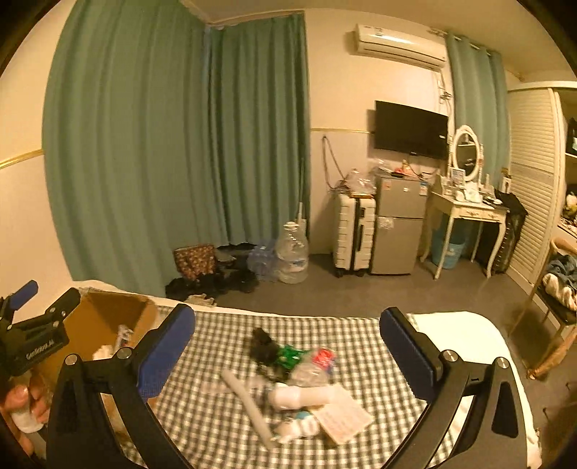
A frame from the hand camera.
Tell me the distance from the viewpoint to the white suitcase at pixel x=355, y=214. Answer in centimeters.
~152.0 centimeters

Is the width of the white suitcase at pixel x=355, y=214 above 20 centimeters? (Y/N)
Y

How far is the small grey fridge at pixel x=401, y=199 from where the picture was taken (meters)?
~1.445 meters

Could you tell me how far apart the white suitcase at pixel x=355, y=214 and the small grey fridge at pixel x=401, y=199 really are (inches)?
~14.5 inches

